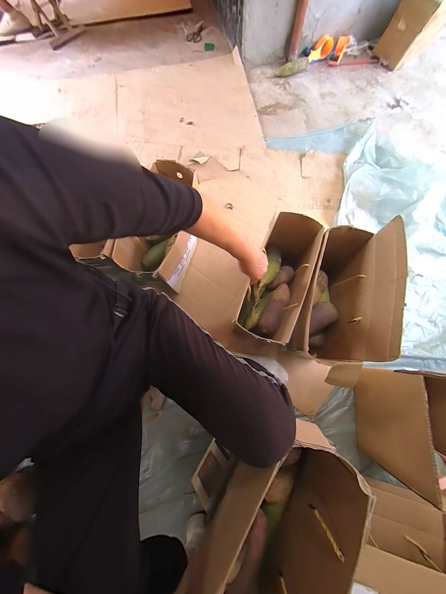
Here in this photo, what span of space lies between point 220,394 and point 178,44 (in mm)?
2252

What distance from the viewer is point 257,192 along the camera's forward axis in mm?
912

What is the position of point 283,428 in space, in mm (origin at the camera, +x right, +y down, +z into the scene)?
(85, 187, 267)

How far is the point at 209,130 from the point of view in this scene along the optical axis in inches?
41.45

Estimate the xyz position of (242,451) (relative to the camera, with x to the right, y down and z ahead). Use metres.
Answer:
(0.030, 0.230, 0.279)

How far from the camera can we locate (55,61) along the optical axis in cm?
138.4

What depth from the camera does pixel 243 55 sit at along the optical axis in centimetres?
117.2

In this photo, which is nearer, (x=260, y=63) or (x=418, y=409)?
(x=418, y=409)

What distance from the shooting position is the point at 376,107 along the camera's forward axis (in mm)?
1092

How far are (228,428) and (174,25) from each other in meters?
2.623

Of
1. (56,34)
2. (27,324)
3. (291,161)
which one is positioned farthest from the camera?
(56,34)

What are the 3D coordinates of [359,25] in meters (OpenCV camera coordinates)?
(0.847, -1.683, 1.164)

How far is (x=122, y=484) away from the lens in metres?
0.357

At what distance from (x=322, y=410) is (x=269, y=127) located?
55.22 inches

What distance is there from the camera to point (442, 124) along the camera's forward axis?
40.14 inches

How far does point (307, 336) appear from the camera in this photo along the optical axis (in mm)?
458

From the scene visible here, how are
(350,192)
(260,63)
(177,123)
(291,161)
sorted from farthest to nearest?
(260,63) → (177,123) → (291,161) → (350,192)

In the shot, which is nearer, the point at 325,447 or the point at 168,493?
the point at 325,447

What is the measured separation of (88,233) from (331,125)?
1423 millimetres

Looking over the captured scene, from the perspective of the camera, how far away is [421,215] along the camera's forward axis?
78.6 centimetres

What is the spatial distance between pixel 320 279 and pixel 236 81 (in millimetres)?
1406

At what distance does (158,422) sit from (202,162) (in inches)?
44.58

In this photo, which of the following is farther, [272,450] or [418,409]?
[418,409]
